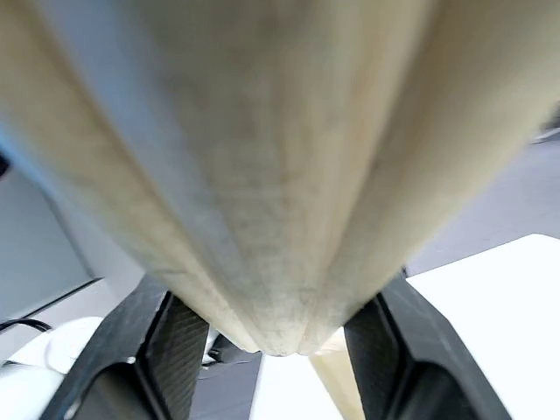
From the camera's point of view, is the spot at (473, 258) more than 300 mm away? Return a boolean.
True
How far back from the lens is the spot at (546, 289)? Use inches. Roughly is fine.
I'd estimate 19 in.
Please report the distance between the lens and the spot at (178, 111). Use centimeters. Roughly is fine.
Somewhere near 3 cm.
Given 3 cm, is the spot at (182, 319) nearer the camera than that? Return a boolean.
False
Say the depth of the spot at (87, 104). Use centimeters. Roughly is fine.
Depth: 3 cm.
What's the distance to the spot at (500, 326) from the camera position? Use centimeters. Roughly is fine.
It's about 45 cm away.
